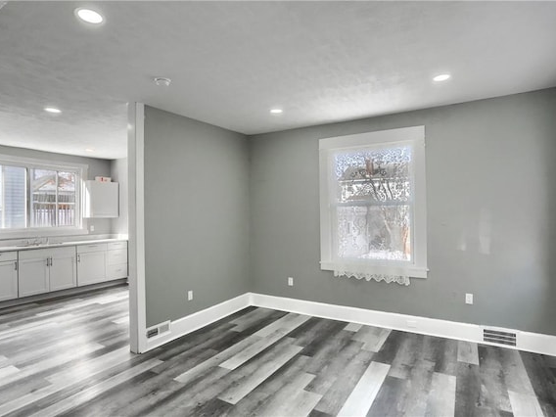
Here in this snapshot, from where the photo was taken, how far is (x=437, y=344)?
3.48 metres

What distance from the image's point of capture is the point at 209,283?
4.30 meters

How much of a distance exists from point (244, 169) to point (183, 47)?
2.78 m

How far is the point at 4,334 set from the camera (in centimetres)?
391

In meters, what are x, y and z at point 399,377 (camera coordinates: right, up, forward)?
(1.02, -1.42, 2.80)

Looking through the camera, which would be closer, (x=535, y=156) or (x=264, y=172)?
(x=535, y=156)

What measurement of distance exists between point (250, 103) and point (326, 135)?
53.0 inches

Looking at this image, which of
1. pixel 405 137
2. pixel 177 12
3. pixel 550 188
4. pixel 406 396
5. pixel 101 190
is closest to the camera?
pixel 177 12

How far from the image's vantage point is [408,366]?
299cm

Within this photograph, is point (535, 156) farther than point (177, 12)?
Yes

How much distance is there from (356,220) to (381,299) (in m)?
1.00

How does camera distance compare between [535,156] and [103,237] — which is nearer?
[535,156]

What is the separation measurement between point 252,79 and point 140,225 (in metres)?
1.83

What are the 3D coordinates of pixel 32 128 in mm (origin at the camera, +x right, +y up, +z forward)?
(-3242, 1055, 4348)

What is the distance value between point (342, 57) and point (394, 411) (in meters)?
2.58

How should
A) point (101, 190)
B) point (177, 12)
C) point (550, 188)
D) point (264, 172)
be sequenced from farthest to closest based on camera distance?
point (101, 190)
point (264, 172)
point (550, 188)
point (177, 12)

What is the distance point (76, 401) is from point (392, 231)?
11.3 ft

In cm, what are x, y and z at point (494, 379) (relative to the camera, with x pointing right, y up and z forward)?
(179, -141, 276)

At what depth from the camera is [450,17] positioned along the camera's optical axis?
77.2 inches

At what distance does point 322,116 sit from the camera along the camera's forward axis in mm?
4087

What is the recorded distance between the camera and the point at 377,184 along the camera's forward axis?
13.4ft

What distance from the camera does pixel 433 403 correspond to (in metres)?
2.42

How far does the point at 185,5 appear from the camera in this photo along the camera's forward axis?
179 cm
